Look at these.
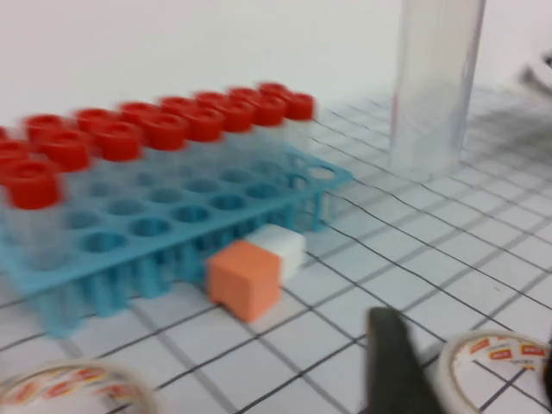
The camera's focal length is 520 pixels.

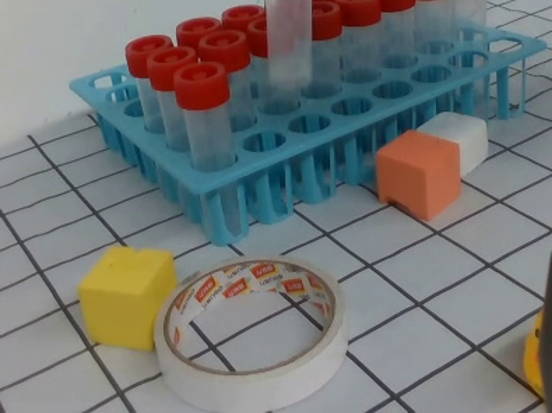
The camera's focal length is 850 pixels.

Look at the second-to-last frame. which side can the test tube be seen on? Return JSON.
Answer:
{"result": "left"}
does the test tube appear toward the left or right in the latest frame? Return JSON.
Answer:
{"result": "right"}
